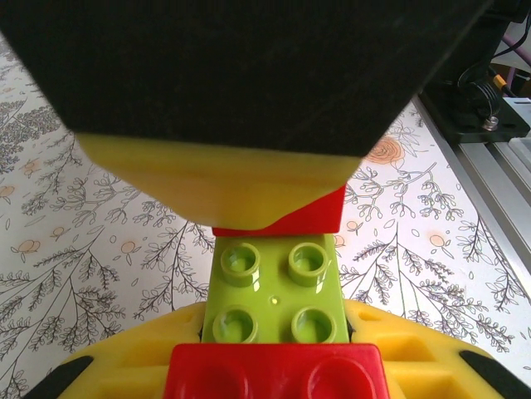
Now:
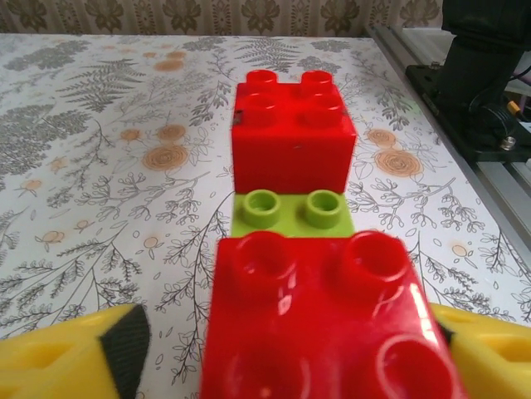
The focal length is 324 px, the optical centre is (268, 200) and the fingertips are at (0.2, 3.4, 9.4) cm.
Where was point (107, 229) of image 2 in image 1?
[83, 236]
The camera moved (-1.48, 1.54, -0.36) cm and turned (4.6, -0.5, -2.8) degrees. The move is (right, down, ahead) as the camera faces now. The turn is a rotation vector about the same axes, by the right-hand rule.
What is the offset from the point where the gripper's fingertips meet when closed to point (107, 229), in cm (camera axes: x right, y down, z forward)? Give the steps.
Same point in image 1: (83, 236)
Lens distortion: small
Without the rotation = (83, 236) rotated by (-4.6, 0.5, 2.8) degrees = (83, 253)
Parallax in x = 83 - 107 = -24 px
Pixels from centre = 83 - 268 = -185 px
Depth = (focal length * move right - pixels from centre * move ahead) / parallax = (324 * (-1.48) - (-185) * (-0.36)) / (-24) = (-479.52 - 66.6) / (-24) = -546.12 / (-24) = 22.8 cm
Right of the camera = (x - centre x) * depth / focal length = (107 - 268) * 22.8 / 324 = -11.3 cm
Down from the camera = (y - centre y) * depth / focal length = (229 - 200) * 22.8 / 324 = 2.0 cm
From the fingertips = (right, down, depth) - fingertips = (-11.3, 2.0, 22.8) - (0.2, 3.4, 9.4) = (-11.5, -1.4, 13.4) cm
Between the fingers? no
